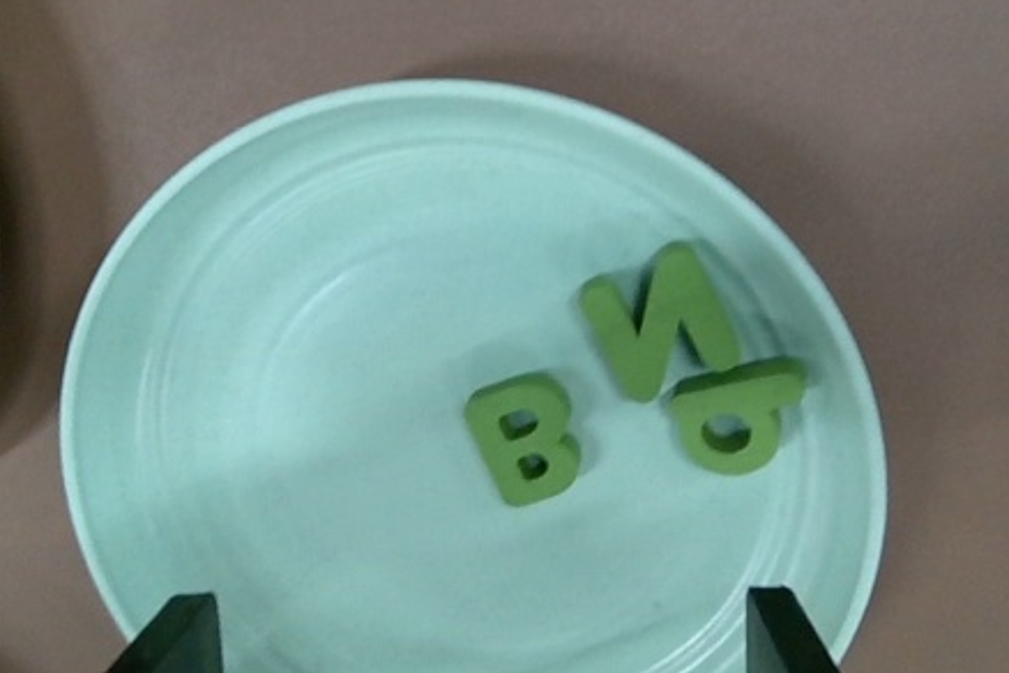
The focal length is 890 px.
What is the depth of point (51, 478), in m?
0.257
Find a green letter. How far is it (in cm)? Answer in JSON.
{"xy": [521, 413], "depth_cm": 22.6}
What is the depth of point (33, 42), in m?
0.223
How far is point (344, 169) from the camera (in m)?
0.212
